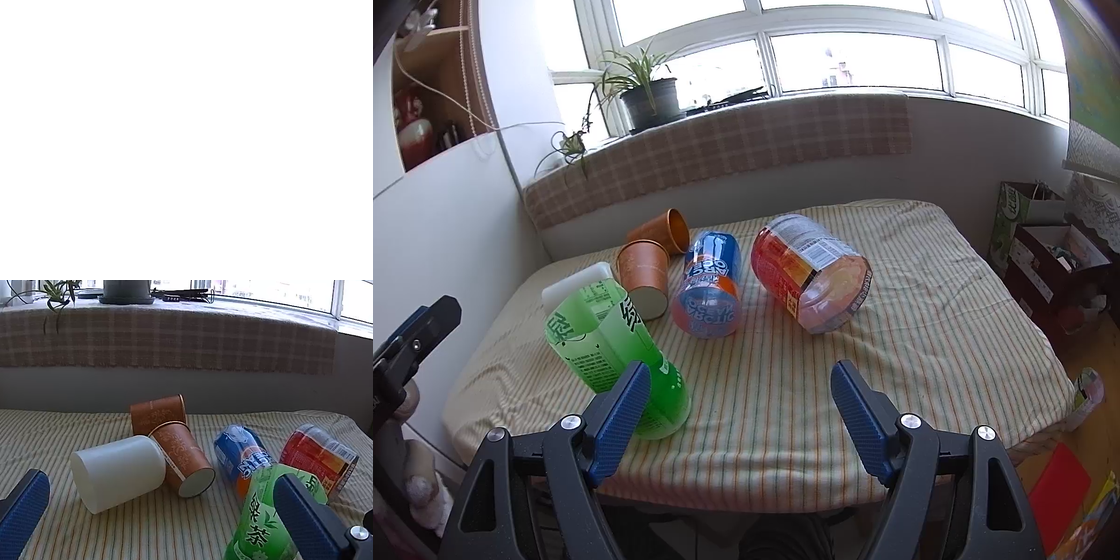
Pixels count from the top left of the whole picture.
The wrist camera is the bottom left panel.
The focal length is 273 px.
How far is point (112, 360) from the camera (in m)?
0.589
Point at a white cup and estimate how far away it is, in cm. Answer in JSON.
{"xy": [118, 475], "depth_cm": 27.5}
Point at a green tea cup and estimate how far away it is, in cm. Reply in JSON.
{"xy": [264, 542], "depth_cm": 16.7}
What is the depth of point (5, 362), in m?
0.566
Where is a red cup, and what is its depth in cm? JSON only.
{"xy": [317, 458], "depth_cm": 29.5}
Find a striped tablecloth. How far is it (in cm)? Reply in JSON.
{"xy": [113, 551], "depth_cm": 24.1}
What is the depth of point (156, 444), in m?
0.320
